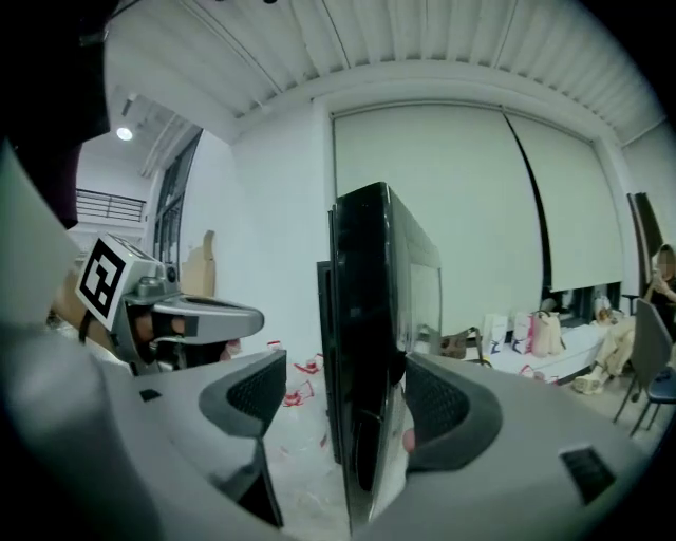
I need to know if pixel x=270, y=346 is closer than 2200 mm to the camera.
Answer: Yes.
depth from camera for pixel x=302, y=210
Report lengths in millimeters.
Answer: 1140 mm.
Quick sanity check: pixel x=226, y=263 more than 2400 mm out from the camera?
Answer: No.
